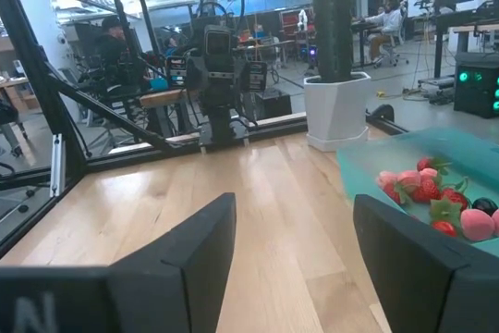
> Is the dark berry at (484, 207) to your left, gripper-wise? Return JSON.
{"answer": false}
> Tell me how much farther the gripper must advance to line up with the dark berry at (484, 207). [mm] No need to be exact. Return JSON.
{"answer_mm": 209}
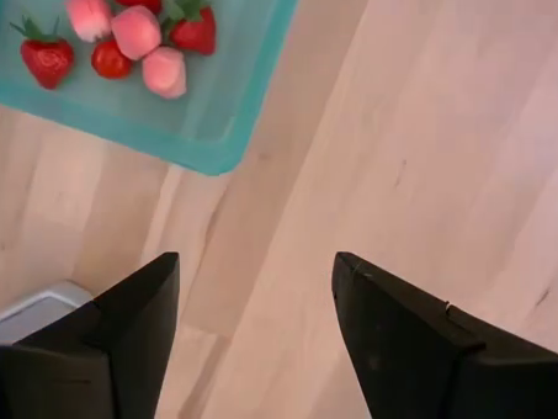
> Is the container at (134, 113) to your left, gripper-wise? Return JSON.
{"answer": true}
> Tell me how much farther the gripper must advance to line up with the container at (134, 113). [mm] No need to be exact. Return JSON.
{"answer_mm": 189}
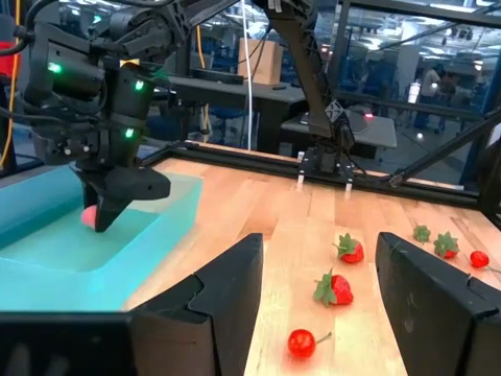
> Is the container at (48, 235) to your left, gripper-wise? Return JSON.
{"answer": true}
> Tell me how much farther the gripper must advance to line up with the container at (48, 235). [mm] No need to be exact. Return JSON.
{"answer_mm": 279}
